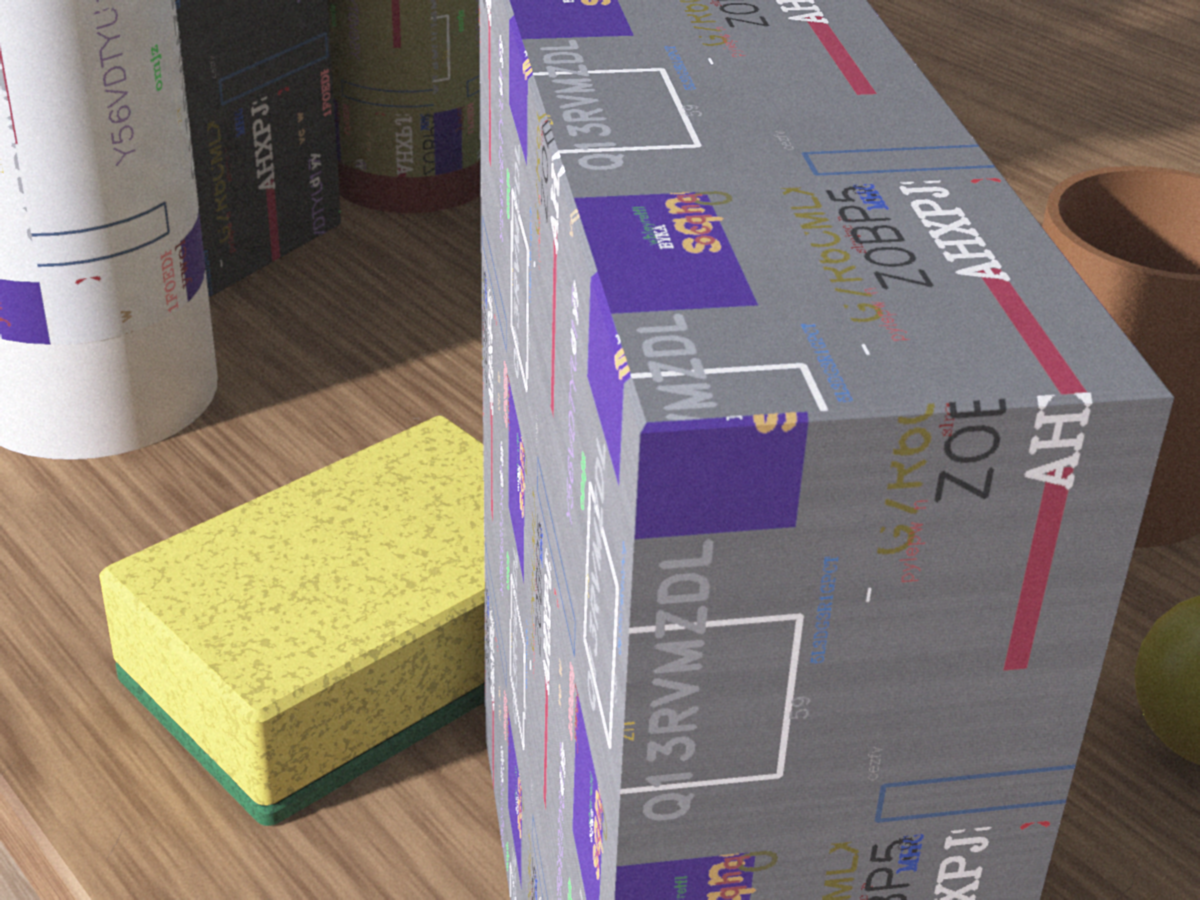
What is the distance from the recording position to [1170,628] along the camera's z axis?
415 mm

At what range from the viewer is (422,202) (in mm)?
648

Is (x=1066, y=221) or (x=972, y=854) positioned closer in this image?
(x=972, y=854)

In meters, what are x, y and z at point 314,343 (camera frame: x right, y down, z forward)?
(-0.094, -0.035, 0.573)

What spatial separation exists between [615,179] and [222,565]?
225 millimetres

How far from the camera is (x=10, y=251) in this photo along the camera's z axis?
1.562ft

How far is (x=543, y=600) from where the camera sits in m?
0.28

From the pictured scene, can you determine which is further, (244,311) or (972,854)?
(244,311)

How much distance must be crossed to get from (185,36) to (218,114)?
3.2 cm

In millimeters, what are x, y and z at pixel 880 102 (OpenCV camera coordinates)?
(40, -50, 250)

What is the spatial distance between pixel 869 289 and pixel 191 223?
0.34 m

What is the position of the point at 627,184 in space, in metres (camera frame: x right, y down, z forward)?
(0.004, -0.035, 0.226)

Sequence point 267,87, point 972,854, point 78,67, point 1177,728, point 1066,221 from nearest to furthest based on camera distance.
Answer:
1. point 972,854
2. point 1177,728
3. point 78,67
4. point 1066,221
5. point 267,87

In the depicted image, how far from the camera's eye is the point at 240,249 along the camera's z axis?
0.60 meters

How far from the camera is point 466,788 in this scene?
1.357 feet

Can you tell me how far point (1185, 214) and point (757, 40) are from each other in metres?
0.28

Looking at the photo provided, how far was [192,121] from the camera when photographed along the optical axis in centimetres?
55.8

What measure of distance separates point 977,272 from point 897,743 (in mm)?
59

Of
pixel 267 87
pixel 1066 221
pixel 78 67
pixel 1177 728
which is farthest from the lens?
pixel 267 87

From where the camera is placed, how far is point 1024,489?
0.19 m

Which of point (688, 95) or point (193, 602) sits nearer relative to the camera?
point (688, 95)

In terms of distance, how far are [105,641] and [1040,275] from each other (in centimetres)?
31.1

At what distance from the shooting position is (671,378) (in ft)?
0.62
